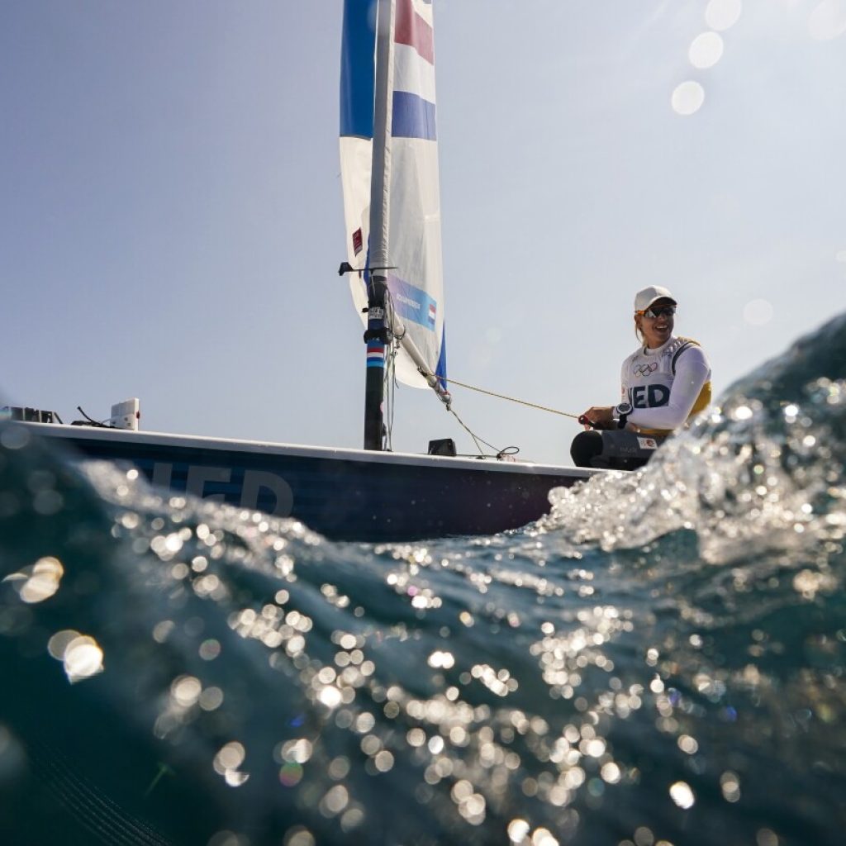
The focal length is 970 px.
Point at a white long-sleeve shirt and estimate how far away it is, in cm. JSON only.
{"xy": [666, 385], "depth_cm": 465.7}
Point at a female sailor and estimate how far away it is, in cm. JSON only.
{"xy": [646, 390], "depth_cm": 471.0}
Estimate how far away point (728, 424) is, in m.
2.60
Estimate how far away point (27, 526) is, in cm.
214.3
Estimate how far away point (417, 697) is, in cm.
209.7
